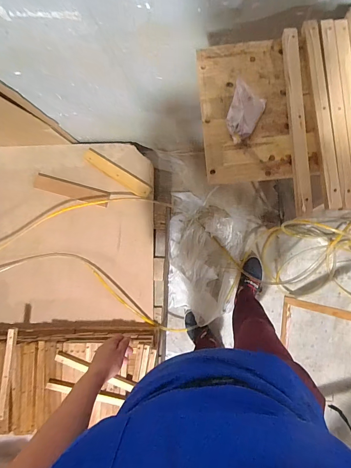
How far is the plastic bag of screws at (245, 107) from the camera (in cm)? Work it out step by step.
Opposite edges: (250, 88), (234, 144)
Actual span ~ 9.4 cm
Apparent span = sqrt((250 - 234)**2 + (144 - 88)**2) = 58 px
Focal length ~ 290 px
Depth = focal length * actual span / apparent span = 290 * 9.4 / 58 = 47.0 cm
